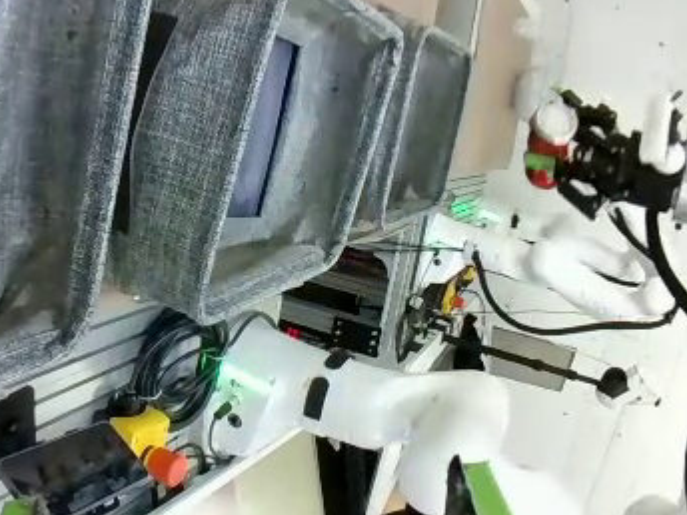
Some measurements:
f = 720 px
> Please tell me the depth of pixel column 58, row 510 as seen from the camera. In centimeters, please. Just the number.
53.9
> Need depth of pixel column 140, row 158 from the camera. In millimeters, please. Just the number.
391
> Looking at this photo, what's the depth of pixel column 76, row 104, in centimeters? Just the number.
34.4
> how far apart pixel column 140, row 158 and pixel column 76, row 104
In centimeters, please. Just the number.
5.7
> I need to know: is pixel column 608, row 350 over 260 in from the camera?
no
